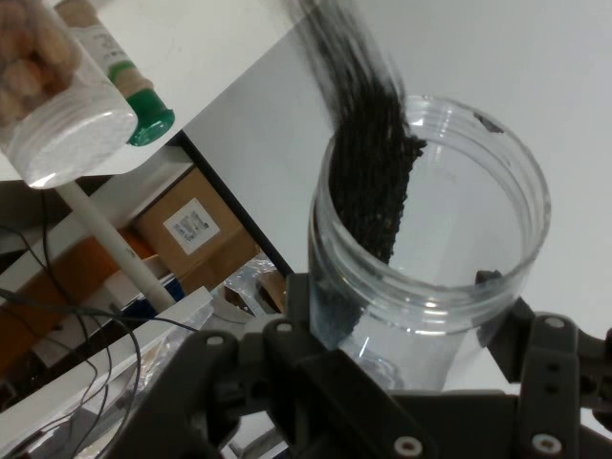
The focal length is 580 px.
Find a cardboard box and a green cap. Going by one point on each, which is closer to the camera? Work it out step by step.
Cardboard box: pixel (189, 227), depth ≈ 131.7 cm
Green cap: pixel (156, 119), depth ≈ 38.8 cm
Comparison: 38.8 < 131.7
Closer: green cap
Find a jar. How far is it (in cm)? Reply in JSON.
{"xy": [67, 119], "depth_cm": 27.3}
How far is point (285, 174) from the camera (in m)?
1.07
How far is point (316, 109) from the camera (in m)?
1.03
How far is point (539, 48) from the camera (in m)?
0.80
